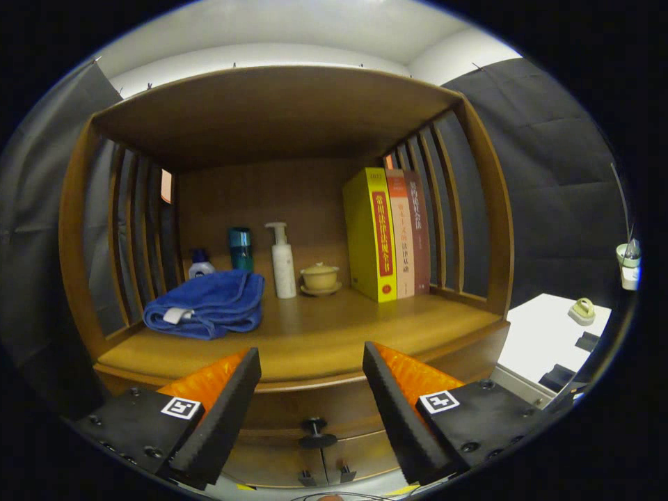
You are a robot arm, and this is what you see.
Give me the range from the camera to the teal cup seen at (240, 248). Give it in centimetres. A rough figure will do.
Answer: 46
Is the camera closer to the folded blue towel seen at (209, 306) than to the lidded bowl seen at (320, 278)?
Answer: Yes
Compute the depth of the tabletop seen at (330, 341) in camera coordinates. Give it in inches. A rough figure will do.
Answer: 10
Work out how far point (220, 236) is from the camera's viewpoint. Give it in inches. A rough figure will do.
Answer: 19
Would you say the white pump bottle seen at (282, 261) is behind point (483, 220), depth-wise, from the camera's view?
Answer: No
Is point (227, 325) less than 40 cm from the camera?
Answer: Yes
